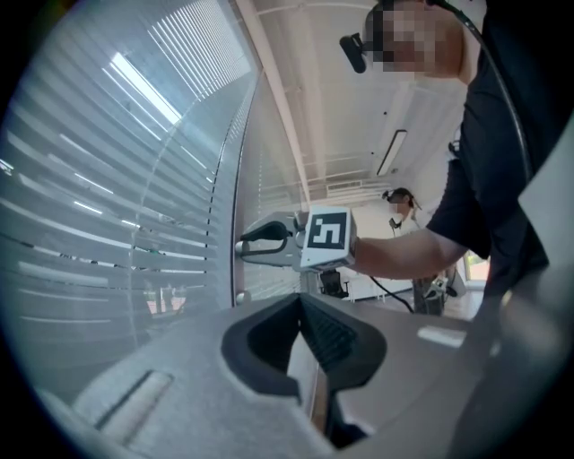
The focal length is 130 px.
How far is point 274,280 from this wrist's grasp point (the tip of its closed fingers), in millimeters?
386

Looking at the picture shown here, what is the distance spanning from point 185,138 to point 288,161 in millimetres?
1052

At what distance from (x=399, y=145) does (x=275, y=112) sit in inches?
83.84

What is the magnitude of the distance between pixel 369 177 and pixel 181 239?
424.2cm

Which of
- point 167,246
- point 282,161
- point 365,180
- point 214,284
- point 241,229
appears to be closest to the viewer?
point 167,246

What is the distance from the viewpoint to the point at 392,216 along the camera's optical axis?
10.538 feet

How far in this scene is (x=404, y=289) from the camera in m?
2.79

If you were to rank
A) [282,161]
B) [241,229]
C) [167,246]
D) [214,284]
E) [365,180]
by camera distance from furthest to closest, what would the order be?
[365,180]
[282,161]
[241,229]
[214,284]
[167,246]

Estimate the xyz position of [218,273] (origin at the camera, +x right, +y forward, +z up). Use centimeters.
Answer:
(-12.7, 21.4, -8.3)

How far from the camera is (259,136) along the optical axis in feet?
1.64

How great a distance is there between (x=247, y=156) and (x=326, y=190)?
11.052ft

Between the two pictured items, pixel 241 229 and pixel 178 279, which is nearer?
pixel 178 279

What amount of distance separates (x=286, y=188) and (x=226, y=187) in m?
0.66

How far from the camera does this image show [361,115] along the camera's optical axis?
1859 millimetres

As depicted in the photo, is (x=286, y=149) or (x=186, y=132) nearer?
(x=186, y=132)

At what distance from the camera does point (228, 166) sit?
277mm

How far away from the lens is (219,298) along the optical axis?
0.662 feet

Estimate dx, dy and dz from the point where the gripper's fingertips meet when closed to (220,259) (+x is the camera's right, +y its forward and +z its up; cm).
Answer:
(-13.4, 11.3, -0.5)

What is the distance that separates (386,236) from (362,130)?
259.3 cm

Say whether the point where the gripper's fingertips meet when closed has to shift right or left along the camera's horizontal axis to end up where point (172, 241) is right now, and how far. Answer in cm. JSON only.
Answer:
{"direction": "left", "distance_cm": 16.6}

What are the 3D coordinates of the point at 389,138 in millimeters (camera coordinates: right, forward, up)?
(2102, 2197, 1887)

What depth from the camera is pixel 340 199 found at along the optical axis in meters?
3.29

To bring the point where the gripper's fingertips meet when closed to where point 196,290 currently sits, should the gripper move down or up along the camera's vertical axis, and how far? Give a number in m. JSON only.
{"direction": "down", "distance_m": 0.043}

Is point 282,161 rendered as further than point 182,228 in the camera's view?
Yes

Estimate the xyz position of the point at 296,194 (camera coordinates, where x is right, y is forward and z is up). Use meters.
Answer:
(0.053, 1.260, 0.312)

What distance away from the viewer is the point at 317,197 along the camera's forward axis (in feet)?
11.56

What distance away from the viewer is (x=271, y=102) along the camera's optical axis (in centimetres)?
74.2
